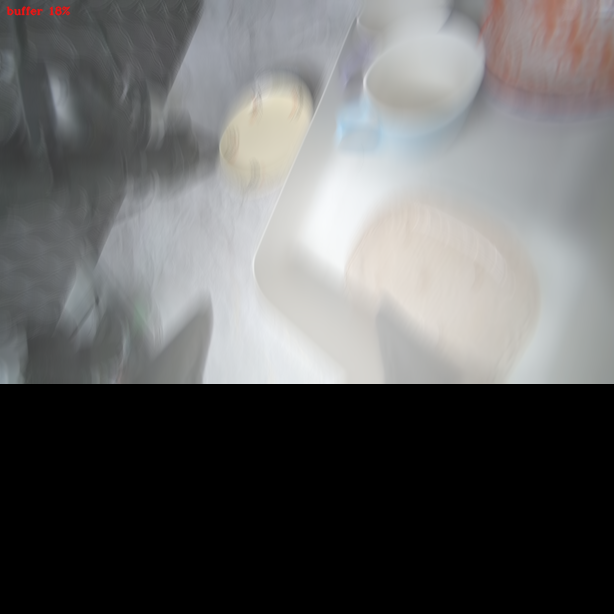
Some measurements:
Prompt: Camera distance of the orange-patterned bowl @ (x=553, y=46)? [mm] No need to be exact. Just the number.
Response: 203

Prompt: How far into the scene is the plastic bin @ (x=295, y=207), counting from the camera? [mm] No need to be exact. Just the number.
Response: 276

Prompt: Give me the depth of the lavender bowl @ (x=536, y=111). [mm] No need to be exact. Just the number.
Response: 177

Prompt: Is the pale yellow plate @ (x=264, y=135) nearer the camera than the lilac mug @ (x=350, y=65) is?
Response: No.

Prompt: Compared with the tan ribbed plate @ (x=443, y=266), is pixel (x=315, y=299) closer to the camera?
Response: No.

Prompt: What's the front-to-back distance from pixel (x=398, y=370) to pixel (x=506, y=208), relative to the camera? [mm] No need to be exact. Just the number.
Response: 141

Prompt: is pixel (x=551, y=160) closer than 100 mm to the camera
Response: No.

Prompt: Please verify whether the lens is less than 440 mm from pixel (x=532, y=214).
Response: Yes.

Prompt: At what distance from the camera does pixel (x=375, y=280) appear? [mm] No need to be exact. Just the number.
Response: 256

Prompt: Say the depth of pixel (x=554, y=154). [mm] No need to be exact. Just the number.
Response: 218

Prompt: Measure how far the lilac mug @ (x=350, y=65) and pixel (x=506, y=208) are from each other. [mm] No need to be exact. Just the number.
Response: 201

